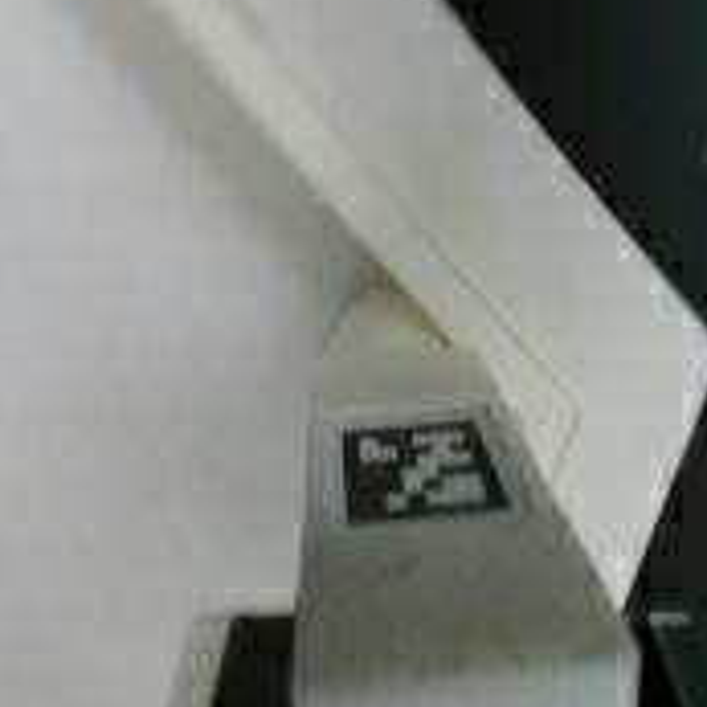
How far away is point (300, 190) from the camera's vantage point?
0.141m

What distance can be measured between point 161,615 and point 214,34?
8.0cm

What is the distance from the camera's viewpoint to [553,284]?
11.7cm

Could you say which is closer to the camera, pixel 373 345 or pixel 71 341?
pixel 373 345

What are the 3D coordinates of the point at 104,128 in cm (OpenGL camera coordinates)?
(-5.2, 2.7, -13.8)

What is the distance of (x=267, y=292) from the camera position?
14.4 centimetres

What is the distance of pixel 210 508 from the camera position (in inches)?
5.93

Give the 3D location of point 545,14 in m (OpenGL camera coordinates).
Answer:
(0.042, 0.042, -0.139)

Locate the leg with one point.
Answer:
(431, 598)

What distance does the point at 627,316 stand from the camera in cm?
11.9

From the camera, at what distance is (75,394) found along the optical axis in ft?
0.481

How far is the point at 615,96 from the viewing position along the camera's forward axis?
14.1 centimetres

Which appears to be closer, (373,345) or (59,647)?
(373,345)

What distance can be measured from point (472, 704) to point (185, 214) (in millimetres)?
101

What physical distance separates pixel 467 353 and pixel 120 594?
88 mm

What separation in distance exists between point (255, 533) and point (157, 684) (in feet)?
0.102

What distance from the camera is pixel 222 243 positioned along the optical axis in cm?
14.2
